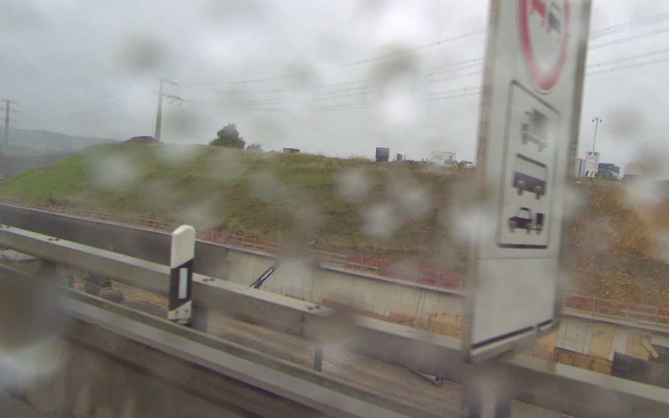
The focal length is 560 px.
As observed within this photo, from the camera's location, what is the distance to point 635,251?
38.9 m

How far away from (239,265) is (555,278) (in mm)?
57364

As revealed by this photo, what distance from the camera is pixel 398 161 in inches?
2907

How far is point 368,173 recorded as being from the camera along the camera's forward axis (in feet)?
221

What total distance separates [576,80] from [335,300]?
46.4 m

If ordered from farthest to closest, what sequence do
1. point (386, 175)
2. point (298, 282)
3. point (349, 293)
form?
point (386, 175) > point (298, 282) > point (349, 293)

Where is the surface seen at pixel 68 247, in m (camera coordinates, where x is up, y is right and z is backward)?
(-0.30, -2.10, -4.78)

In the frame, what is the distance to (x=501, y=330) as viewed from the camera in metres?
37.5

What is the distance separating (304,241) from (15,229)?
52.5 m

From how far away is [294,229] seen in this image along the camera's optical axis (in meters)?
61.3

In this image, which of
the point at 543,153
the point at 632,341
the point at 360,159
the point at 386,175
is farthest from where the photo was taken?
the point at 360,159

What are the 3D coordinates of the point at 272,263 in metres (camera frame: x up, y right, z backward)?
(-5.11, -5.89, -55.45)

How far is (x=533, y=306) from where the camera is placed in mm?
2703

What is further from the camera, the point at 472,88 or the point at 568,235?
the point at 568,235

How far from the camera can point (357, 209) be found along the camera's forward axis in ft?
198

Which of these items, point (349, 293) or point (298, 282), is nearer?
point (349, 293)

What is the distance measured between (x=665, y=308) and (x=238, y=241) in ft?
134

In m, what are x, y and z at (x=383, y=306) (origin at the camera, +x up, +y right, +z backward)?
(-7.63, 3.97, -44.92)

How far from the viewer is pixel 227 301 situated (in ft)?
193

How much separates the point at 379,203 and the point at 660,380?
3434 centimetres

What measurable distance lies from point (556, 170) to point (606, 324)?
3475 cm

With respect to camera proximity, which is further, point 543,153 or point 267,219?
point 267,219

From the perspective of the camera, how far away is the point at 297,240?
58347 millimetres
